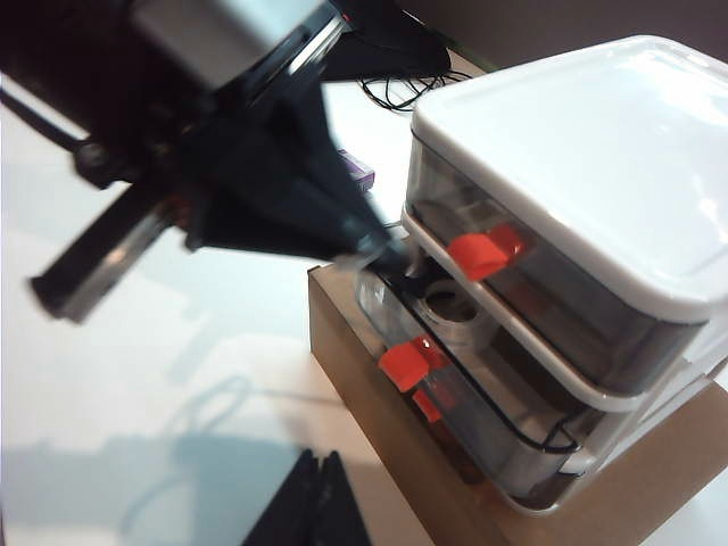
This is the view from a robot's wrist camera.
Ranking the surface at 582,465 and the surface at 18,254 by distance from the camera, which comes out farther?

surface at 18,254

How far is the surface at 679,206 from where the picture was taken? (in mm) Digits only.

161

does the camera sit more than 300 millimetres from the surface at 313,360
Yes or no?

Yes.

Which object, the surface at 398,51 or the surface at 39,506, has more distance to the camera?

surface at 398,51

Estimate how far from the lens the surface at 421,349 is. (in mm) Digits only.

229

